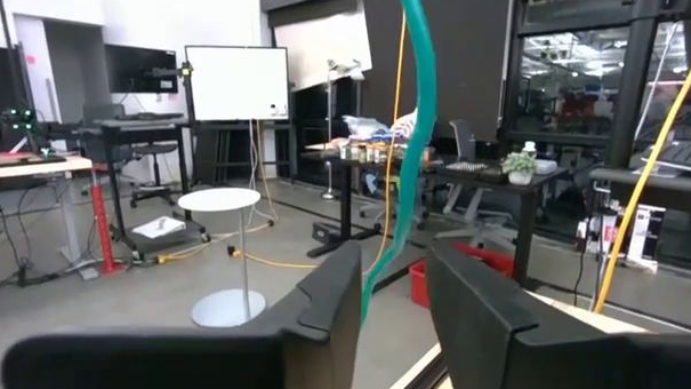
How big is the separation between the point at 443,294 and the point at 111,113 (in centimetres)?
339.8

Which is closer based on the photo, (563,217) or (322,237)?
(322,237)

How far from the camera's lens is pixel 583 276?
100.77 inches

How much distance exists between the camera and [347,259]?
0.297ft

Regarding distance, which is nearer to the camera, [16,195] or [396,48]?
[16,195]

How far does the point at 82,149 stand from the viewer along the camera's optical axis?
105.10 inches

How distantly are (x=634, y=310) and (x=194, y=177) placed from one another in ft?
14.11

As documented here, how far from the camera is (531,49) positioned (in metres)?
3.24

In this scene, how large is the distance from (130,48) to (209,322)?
1930mm

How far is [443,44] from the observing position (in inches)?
127.59

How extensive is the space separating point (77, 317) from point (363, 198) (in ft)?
8.85

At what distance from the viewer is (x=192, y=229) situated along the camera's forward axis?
297.2 cm

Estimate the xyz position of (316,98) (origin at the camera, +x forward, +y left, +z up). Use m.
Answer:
(4.543, 0.350, 1.170)

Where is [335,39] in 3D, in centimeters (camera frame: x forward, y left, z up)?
(417.4, 11.6, 175.1)

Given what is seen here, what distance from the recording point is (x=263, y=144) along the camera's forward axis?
16.161 ft

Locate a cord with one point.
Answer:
(426, 121)

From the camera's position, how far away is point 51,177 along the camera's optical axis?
93.08 inches

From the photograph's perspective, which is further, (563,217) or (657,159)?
(563,217)
